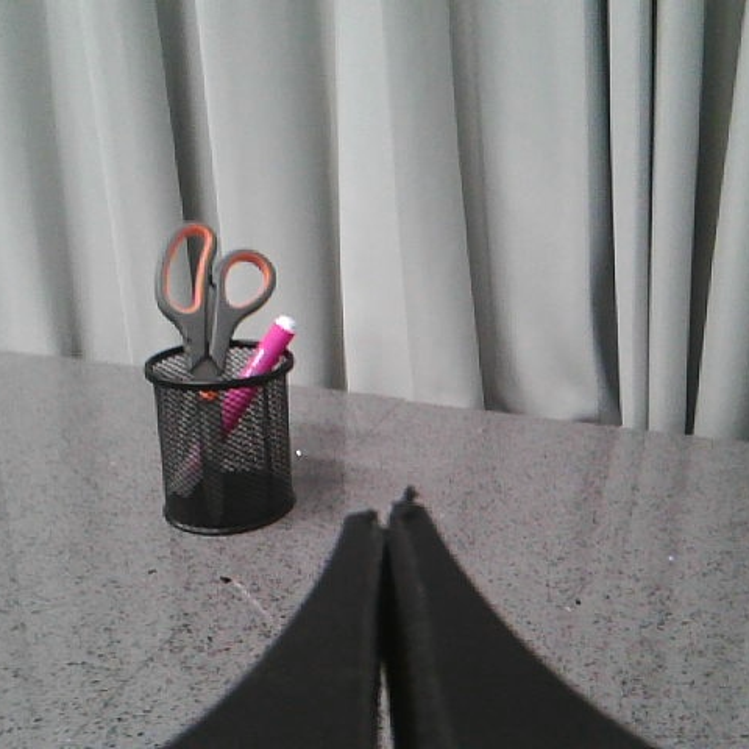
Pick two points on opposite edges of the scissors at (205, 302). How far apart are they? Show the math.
Real size ≈ 6.2 cm
Edge pixels: (156, 272), (239, 322)
Size in pixels = √((239 − 156)² + (322 − 272)²) = 97 px
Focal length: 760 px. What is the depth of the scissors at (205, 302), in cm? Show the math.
Depth = focal length × real size / size in pixels = 760 × 6.2 / 97 = 48.6 cm
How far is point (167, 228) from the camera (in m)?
0.724
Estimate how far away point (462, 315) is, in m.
0.662
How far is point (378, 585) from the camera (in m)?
0.089
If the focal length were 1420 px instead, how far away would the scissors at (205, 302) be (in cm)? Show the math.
Depth = focal length × real size / size in pixels = 1420 × 6.2 / 97 = 90.8 cm
